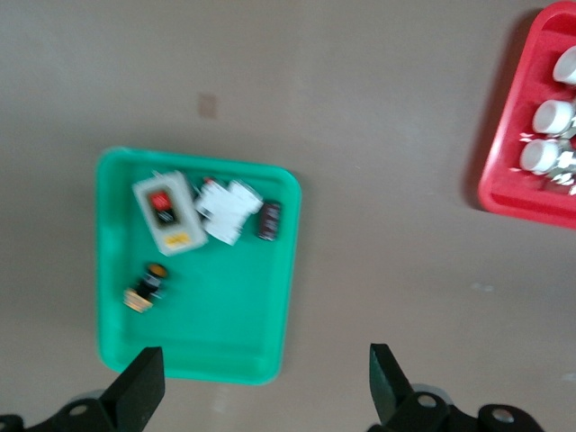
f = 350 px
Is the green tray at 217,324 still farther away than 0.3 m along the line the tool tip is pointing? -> Yep.
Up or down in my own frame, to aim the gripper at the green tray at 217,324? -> Down.
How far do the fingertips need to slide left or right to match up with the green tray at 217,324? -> Left: 0.102 m.
